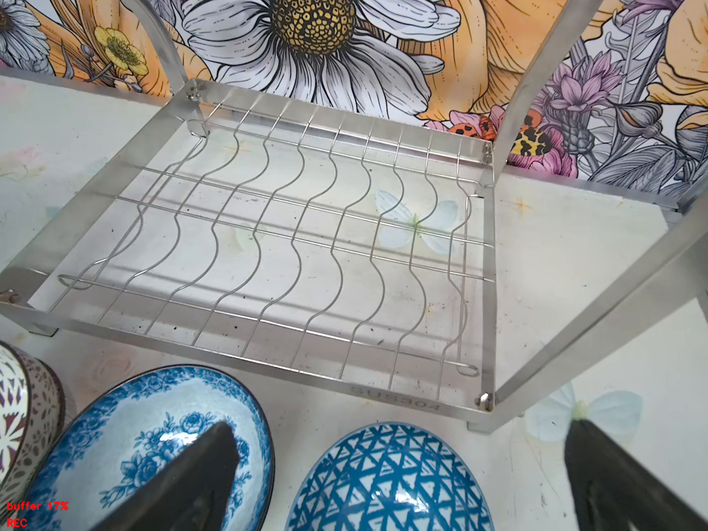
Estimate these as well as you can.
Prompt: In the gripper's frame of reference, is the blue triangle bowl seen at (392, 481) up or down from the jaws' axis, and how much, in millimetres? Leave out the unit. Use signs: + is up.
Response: -124

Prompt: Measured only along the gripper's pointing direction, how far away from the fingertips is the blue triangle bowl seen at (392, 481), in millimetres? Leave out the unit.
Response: 62

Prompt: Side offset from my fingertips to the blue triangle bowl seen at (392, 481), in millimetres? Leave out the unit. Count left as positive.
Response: 3

